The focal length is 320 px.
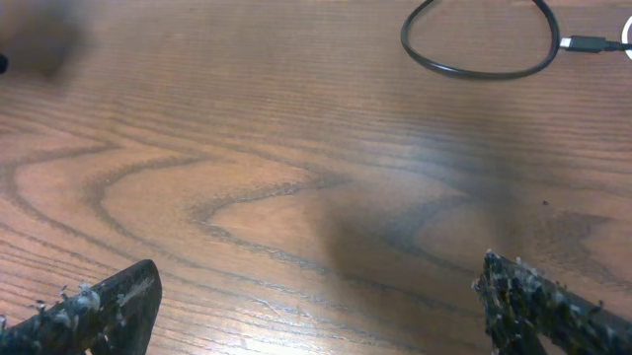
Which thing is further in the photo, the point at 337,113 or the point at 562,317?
the point at 337,113

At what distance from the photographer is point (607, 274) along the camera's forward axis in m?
0.178

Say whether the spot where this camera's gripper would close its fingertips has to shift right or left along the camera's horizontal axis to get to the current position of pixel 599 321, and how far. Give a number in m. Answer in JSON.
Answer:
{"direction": "right", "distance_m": 0.055}

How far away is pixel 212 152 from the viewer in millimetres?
251

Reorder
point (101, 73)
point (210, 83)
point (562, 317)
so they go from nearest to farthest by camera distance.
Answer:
point (562, 317), point (210, 83), point (101, 73)

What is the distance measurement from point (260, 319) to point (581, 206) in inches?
8.21

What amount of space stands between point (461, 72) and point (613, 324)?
8.69 inches

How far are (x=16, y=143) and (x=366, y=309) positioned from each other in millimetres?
334

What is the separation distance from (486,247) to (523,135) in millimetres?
85

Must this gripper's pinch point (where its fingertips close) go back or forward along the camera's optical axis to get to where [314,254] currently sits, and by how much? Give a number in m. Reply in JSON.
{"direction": "forward", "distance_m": 0.112}

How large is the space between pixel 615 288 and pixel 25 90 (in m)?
0.494

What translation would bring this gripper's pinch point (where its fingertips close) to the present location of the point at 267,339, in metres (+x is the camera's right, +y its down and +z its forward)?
(-0.027, 0.063, 0.096)

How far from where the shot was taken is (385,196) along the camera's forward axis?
21.5 centimetres

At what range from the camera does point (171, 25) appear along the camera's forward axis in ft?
1.048

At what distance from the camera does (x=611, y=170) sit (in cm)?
20.0

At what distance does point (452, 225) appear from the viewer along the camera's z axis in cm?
20.1

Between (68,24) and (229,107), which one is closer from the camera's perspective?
(229,107)

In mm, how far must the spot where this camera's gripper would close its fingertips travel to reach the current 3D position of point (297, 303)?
111

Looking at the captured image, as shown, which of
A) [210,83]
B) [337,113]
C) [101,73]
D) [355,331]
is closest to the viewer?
[355,331]

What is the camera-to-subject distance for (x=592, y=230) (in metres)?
0.188

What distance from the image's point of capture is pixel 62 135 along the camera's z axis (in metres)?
0.283

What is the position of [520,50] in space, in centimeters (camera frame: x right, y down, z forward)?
(16.1, -9.7, 24.6)

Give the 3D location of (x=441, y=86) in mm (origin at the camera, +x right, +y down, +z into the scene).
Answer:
(98, -69, 244)

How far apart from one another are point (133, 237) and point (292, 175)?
125mm

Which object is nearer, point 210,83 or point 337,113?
point 337,113

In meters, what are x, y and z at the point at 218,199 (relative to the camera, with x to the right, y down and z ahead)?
(-0.069, 0.017, 0.234)

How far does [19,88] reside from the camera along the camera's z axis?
0.317m
